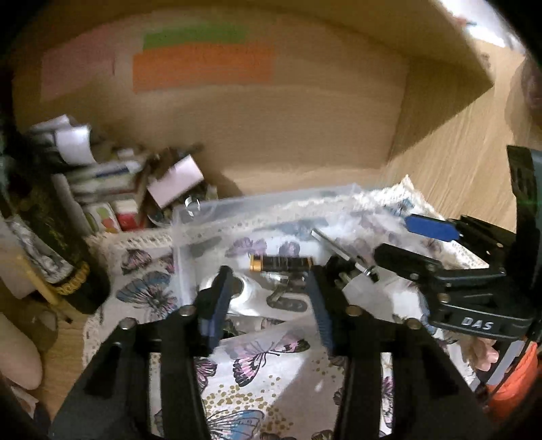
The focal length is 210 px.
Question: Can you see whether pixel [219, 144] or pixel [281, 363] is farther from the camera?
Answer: pixel [219, 144]

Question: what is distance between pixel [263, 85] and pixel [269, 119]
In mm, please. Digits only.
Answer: 57

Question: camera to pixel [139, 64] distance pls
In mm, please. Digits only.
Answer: 178

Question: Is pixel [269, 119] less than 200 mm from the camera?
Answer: No

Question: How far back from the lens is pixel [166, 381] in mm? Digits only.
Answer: 41

